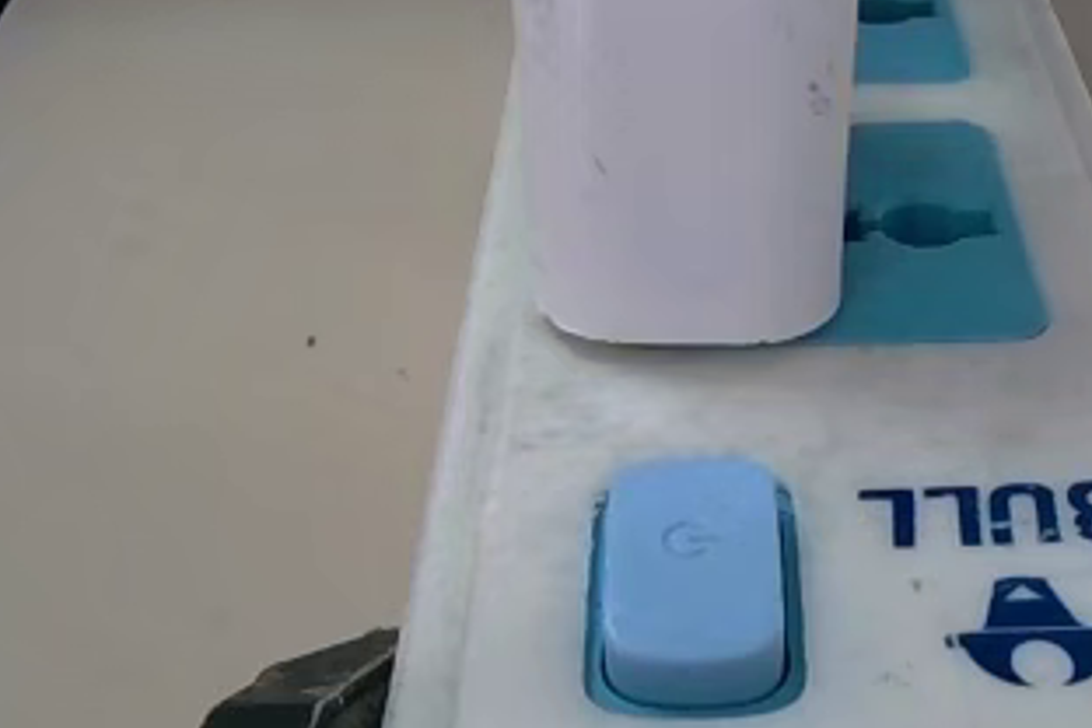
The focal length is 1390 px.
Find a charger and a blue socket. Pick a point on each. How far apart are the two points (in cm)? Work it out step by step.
Charger: at (691, 22), depth ≈ 8.5 cm
Blue socket: at (939, 278), depth ≈ 10.5 cm
Difference in the image plane ≈ 2.2 cm
Depth difference = 10.5 - 8.5 = 2.0 cm
Distance = sqrt(difference in the image plane^2 + depth difference^2) = sqrt(2.2^2 + 2.0^2) = 3.0 cm
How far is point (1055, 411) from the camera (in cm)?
9.5
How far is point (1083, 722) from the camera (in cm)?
7.7
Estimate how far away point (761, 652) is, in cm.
7.7
